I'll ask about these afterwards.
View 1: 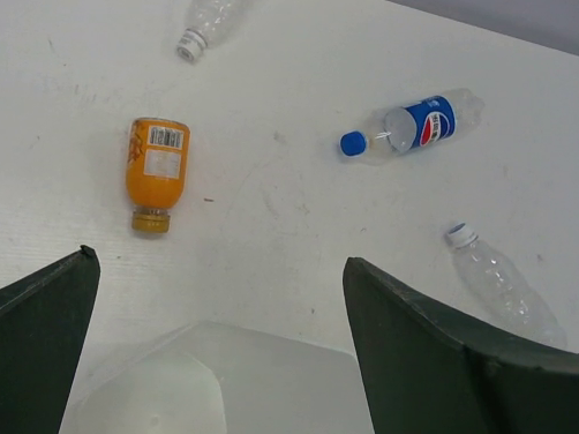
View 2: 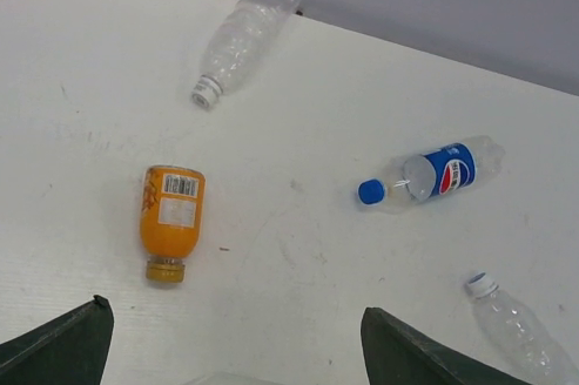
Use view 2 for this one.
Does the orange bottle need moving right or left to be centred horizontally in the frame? Right
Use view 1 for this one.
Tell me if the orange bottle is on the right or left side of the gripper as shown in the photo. Left
